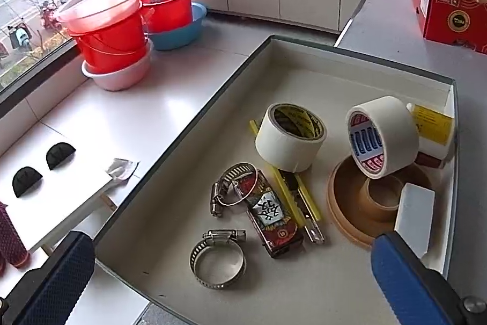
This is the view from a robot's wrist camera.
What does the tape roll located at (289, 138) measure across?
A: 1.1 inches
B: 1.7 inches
B
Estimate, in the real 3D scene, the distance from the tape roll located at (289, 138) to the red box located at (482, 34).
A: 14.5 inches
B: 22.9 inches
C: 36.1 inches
A
